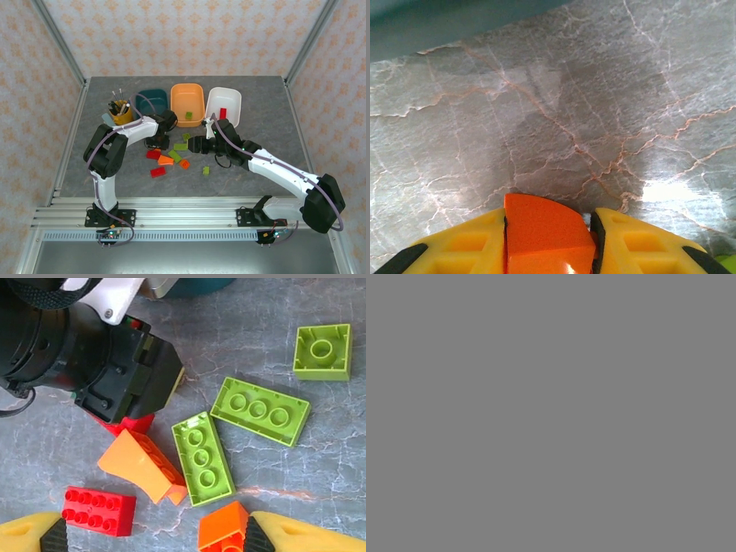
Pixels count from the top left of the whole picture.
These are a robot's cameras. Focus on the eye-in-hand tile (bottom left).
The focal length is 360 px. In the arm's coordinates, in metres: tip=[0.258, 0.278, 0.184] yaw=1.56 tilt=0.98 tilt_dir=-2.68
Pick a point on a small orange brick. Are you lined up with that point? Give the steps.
Small orange brick: pixel (228, 539)
Where the gripper would land, going straight down: (306, 534)
Error right in the picture ≈ -0.041 m
Error up in the picture ≈ -0.002 m
Picture right, in the arm's axes = (cos(yaw), sin(yaw)) = (cos(1.56), sin(1.56)) = (0.011, 1.000)
Picture up, in the arm's axes = (-sin(yaw), cos(yaw)) = (-1.000, 0.011)
Move = error right · picture right + error up · picture up = -0.041 · (0.011, 1.000) + (-0.002) · (-1.000, 0.011) = (0.002, -0.041) m
New position = tip + move = (0.258, 0.278) + (0.002, -0.041) = (0.260, 0.237) m
Length of the move = √(0.002² + (-0.041)²) = 0.041 m
Lined up (within 0.02 m)? 0.041 ≥ 0.02, so no
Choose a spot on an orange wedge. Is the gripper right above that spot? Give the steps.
Orange wedge: pixel (141, 467)
Where the gripper would land, going straight down: (306, 534)
Error right in the picture ≈ -0.103 m
Error up in the picture ≈ 0.048 m
Picture right, in the arm's axes = (cos(yaw), sin(yaw)) = (cos(1.56), sin(1.56)) = (0.011, 1.000)
Picture up, in the arm's axes = (-sin(yaw), cos(yaw)) = (-1.000, 0.011)
Move = error right · picture right + error up · picture up = -0.103 · (0.011, 1.000) + 0.048 · (-1.000, 0.011) = (-0.049, -0.102) m
New position = tip + move = (0.258, 0.278) + (-0.049, -0.102) = (0.209, 0.176) m
Length of the move = √((-0.049)² + (-0.102)²) = 0.113 m
Lined up (within 0.02 m)? 0.113 ≥ 0.02, so no
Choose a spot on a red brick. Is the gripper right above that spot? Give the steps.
Red brick: pixel (98, 510)
Where the gripper would land, going straight down: (306, 534)
Error right in the picture ≈ -0.155 m
Error up in the picture ≈ 0.019 m
Picture right, in the arm's axes = (cos(yaw), sin(yaw)) = (cos(1.56), sin(1.56)) = (0.011, 1.000)
Picture up, in the arm's axes = (-sin(yaw), cos(yaw)) = (-1.000, 0.011)
Move = error right · picture right + error up · picture up = -0.155 · (0.011, 1.000) + 0.019 · (-1.000, 0.011) = (-0.021, -0.155) m
New position = tip + move = (0.258, 0.278) + (-0.021, -0.155) = (0.237, 0.123) m
Length of the move = √((-0.021)² + (-0.155)²) = 0.156 m
Lined up (within 0.02 m)? 0.156 ≥ 0.02, so no
